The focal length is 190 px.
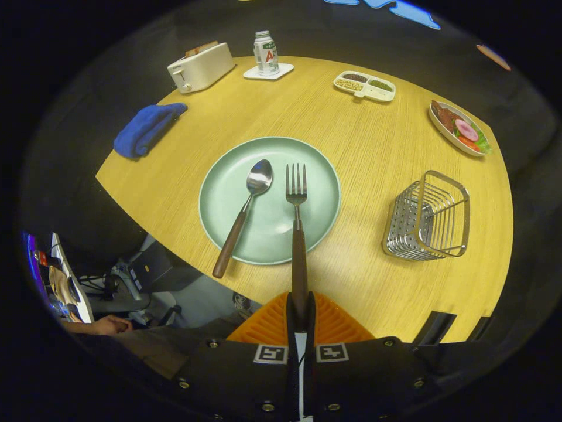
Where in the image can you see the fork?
[296,193]

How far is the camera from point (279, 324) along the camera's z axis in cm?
9.1

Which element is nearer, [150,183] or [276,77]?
[150,183]

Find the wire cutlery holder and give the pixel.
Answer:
(428, 217)

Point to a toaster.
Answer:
[201,66]

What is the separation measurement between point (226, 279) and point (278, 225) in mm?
121

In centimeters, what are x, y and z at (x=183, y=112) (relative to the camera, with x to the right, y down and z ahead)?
(-28.0, -31.8, 42.1)

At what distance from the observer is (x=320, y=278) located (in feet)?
0.782

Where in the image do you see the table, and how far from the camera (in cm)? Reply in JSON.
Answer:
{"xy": [363, 146], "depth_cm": 30.5}

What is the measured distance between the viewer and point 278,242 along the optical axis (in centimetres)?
25.8

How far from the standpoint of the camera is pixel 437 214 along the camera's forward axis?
9.22 inches

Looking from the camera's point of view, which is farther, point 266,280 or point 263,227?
point 263,227

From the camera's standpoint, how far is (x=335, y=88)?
0.389 metres

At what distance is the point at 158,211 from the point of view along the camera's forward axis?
0.322 meters

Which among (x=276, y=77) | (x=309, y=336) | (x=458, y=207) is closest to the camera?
(x=309, y=336)

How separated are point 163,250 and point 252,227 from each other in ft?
2.283

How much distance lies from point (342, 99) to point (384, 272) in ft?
1.402

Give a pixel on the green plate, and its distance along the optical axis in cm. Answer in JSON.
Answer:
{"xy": [222, 205], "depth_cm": 29.3}

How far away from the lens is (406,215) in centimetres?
19.7

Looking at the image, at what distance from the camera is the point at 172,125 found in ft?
1.354

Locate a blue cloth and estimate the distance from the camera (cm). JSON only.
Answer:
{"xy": [147, 129], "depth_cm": 33.3}

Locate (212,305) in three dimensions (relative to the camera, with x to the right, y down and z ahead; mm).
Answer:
(-436, 654, 1001)

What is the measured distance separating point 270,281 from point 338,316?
16.6cm
